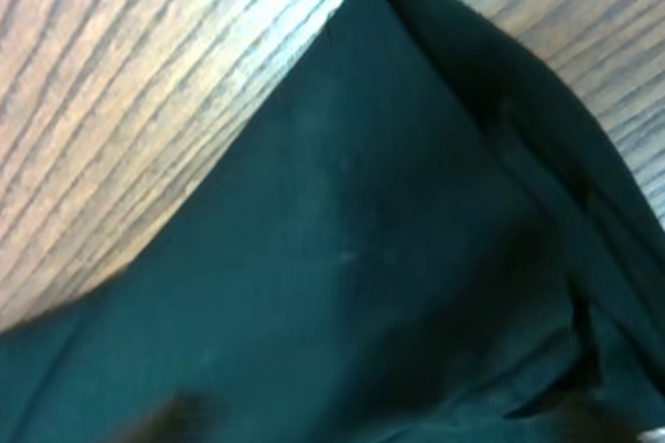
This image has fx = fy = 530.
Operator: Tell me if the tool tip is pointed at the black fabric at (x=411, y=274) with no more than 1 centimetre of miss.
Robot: Nope
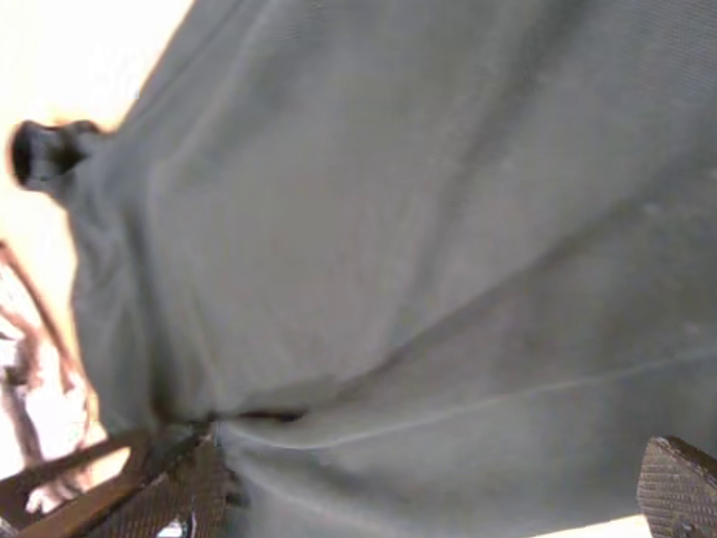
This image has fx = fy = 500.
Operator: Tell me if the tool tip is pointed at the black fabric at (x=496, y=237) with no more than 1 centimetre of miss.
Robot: Nope
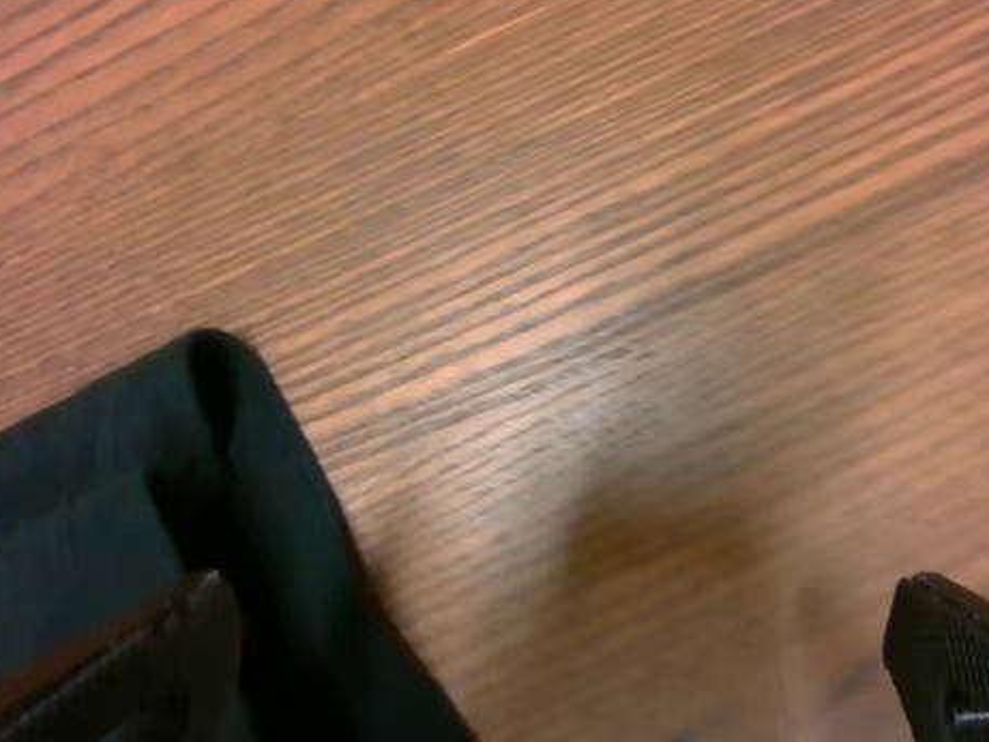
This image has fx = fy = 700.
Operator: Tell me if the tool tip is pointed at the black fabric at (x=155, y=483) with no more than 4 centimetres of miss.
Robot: Nope
